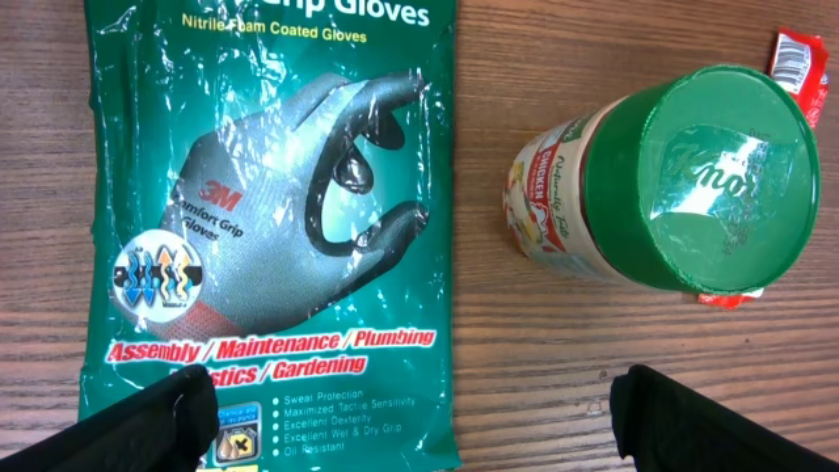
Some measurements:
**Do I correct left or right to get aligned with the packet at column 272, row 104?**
Left, that's it.

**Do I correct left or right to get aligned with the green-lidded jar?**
Right, that's it.

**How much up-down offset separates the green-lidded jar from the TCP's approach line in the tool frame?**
A correction of 38 mm up.

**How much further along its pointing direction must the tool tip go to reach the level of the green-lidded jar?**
Approx. 44 mm.

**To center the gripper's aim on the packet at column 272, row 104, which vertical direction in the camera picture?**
Shift up, then it points at the packet at column 272, row 104.

